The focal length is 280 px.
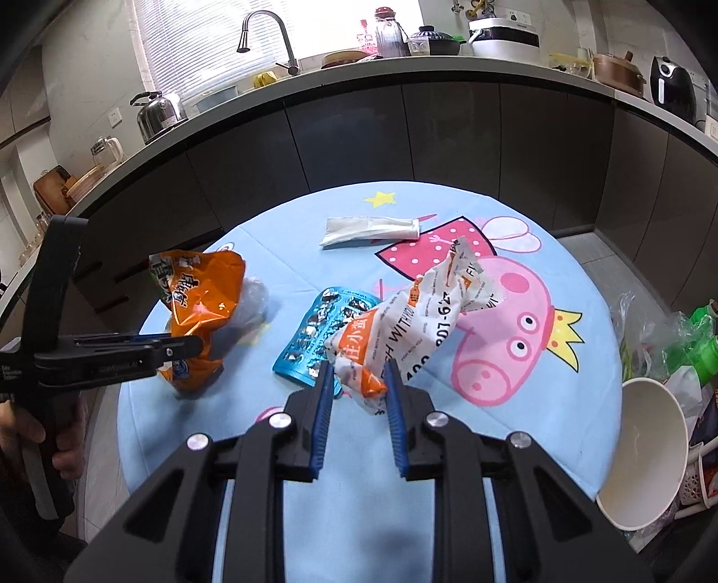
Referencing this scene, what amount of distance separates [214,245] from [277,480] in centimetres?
43.6

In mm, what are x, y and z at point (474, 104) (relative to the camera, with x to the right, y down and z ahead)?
(356, -603, 647)

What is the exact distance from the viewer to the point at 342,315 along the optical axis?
23.0 centimetres

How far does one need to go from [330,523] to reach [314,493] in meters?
0.024

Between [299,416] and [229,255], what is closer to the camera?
[299,416]

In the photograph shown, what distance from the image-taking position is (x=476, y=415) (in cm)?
16.1

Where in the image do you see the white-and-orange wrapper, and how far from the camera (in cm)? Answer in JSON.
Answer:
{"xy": [417, 314], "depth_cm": 15.7}

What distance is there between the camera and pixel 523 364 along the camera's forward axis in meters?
0.176

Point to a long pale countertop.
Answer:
[448,67]

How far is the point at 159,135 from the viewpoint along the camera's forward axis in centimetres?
75.6

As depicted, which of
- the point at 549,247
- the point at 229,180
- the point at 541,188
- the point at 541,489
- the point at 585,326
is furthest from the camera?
the point at 541,188

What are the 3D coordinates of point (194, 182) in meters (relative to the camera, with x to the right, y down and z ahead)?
(-0.531, -0.372, 0.716)

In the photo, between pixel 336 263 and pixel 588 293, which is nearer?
pixel 588 293

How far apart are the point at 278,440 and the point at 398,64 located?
855 millimetres

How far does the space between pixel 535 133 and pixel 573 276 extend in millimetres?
858

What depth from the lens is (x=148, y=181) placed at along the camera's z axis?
0.666 metres

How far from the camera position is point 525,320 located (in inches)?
7.91

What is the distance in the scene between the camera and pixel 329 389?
0.338ft

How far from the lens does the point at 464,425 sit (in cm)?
7.3

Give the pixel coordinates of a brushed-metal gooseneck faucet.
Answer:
(290, 51)
